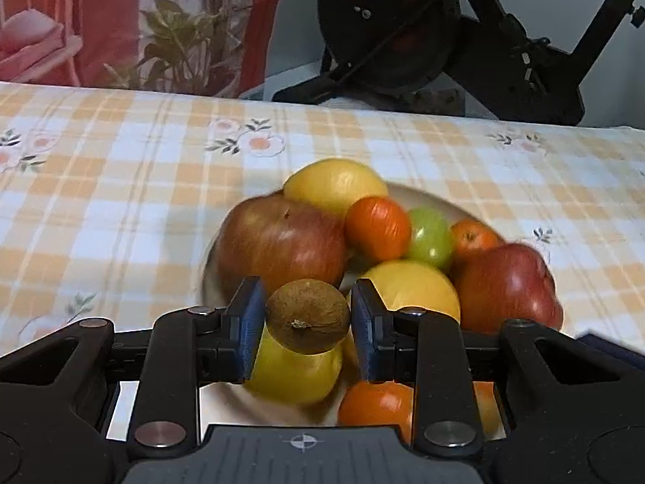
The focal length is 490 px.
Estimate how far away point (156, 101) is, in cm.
44.1
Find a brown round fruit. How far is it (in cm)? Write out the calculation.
Position in the image: (276, 239)
Edges: (213, 251), (343, 235)
Apparent size = sqrt((343 - 213)^2 + (251 - 235)^2) = 131 px
True size: about 6.5 cm
Depth = focal length * true size / apparent size = 490 * 6.5 / 131 = 24.3 cm
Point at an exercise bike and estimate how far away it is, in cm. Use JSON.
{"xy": [393, 25], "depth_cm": 133.7}
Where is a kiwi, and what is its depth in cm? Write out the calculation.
Position in the image: (309, 317)
Edges: (307, 278), (307, 353)
Apparent size = 353 - 278 = 75 px
True size: about 2.3 cm
Depth = focal length * true size / apparent size = 490 * 2.3 / 75 = 15.0 cm
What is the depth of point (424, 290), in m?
0.215
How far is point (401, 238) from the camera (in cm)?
24.0
